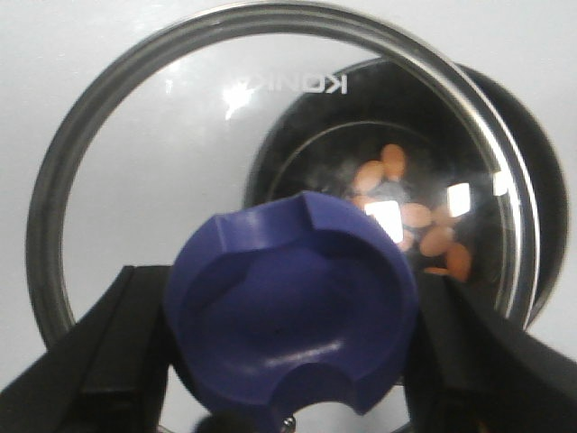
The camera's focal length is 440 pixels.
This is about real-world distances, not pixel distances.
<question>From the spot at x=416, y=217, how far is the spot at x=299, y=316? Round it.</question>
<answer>9 inches</answer>
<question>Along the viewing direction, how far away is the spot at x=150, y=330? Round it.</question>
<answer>3 inches</answer>
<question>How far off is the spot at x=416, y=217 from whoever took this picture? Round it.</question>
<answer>12 inches</answer>
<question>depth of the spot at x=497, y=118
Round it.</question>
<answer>7 inches</answer>
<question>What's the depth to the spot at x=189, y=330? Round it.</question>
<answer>4 inches</answer>
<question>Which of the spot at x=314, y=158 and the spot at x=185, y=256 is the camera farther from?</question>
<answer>the spot at x=314, y=158</answer>
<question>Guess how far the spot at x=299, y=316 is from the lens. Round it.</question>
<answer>4 inches</answer>
